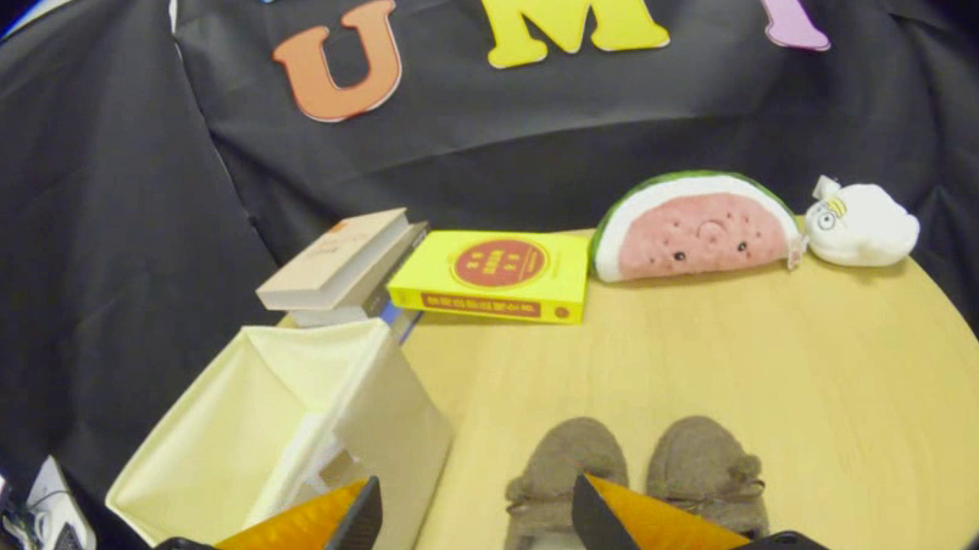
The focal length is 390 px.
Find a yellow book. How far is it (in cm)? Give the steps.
Location: (506, 275)
Opposite edges: (398, 269), (586, 280)
Size in pixels = √((586 − 398)² + (280 − 269)²) = 188 px
Real size ≈ 25.8 cm
Distance from the camera = focal length × real size ÷ size in pixels = 390 × 25.8 ÷ 188 = 53.5 cm
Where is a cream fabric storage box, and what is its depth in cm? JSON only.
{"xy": [333, 433], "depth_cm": 20.0}
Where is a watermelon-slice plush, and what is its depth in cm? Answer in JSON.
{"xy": [701, 223], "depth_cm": 43.5}
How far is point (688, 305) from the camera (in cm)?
44.7
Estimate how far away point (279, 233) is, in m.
0.99
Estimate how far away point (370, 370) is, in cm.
24.2
